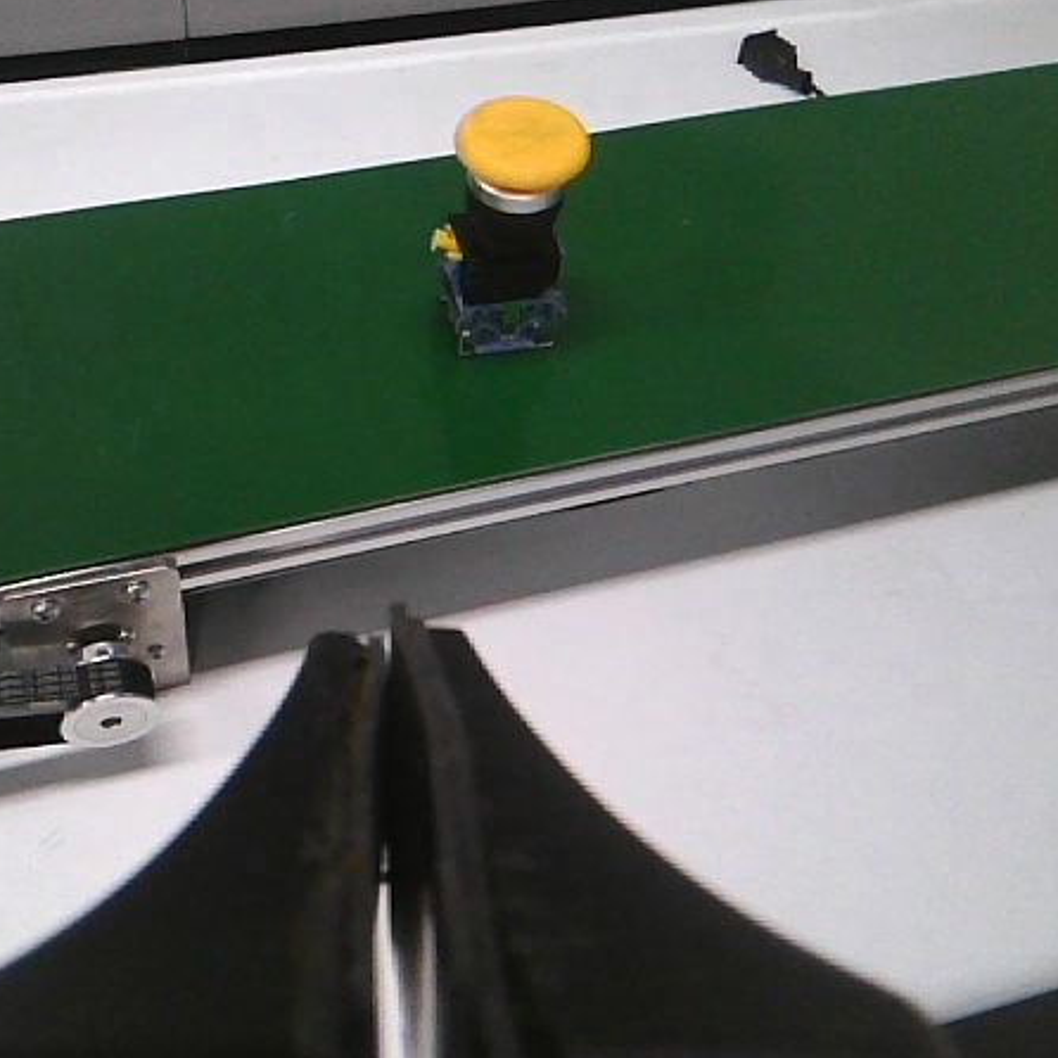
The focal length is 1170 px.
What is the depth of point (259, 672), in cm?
38.5
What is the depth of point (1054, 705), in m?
0.389
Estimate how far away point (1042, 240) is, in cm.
43.3
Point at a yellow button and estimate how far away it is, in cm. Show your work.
Location: (518, 143)
Edges: (456, 144), (589, 144)
Size in pixels = 589 − 456 = 133 px
Actual size ≈ 3.8 cm
Depth = focal length × actual size ÷ size in pixels = 1170 × 3.8 ÷ 133 = 33.4 cm
